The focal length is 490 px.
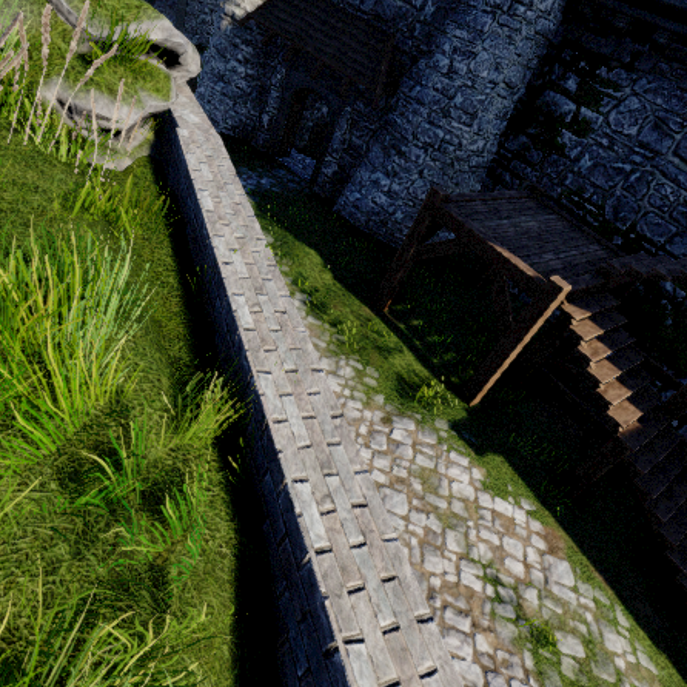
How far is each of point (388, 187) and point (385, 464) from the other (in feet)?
27.1

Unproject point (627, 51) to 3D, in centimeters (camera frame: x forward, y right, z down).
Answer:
(1166, 661, -689)

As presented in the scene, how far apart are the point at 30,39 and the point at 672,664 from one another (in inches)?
469

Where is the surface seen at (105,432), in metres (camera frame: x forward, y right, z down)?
(2.56, -1.27, 0.46)

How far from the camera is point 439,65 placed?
12.1 m

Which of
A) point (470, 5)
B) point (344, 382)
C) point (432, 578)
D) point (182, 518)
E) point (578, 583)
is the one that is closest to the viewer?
point (182, 518)

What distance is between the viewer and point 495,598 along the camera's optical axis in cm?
769

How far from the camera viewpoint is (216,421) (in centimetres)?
322

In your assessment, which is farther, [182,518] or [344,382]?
[344,382]

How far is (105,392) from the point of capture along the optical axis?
8.71 feet

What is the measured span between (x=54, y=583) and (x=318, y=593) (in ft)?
3.73

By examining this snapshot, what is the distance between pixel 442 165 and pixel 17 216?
11.7 meters

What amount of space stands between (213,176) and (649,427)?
8645 mm

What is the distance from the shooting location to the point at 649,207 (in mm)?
12162

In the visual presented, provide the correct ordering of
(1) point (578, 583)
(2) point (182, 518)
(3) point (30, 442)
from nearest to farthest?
1. (3) point (30, 442)
2. (2) point (182, 518)
3. (1) point (578, 583)

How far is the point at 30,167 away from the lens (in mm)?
3743

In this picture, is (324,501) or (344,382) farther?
(344,382)

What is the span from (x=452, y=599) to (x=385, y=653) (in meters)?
5.80

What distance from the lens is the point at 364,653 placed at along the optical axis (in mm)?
2216

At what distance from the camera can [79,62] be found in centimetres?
485

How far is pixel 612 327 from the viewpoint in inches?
375

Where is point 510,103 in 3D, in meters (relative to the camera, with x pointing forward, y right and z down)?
(12.70, 4.27, -6.24)

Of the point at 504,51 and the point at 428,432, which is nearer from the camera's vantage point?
the point at 428,432
